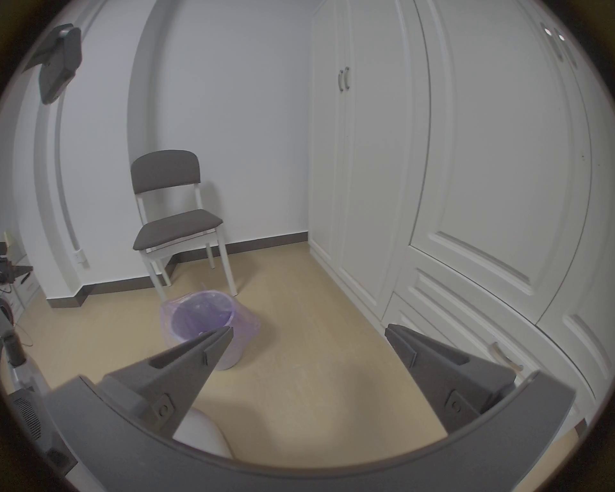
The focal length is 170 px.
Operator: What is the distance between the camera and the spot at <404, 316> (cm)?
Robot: 49.8 centimeters
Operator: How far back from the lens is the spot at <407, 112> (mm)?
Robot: 345 millimeters
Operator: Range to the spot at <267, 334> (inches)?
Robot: 25.9 inches
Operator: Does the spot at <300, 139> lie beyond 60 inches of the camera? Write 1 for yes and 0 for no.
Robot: 0
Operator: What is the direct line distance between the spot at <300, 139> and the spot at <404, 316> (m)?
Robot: 1.251 meters
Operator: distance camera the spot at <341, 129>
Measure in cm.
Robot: 63.4 centimeters
